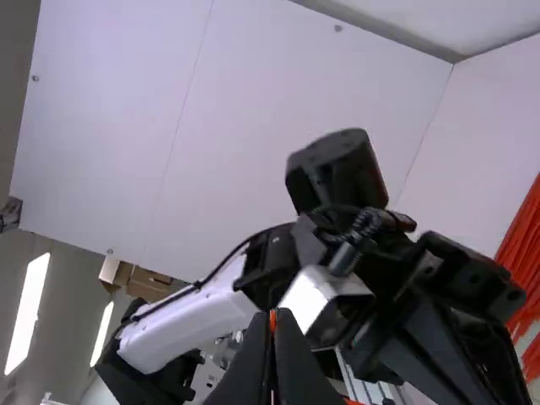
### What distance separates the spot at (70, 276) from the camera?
Depth: 3457 mm.

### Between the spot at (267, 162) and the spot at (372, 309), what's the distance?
Approximately 682 mm.

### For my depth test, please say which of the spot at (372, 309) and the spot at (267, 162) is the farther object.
My answer is the spot at (267, 162).

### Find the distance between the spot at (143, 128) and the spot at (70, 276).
Around 3318 mm, point to point.

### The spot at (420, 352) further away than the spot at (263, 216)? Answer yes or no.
no

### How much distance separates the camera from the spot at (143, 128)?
Looks like 827 mm.

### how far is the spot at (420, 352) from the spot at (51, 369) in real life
Roughly 4501 mm in a straight line.

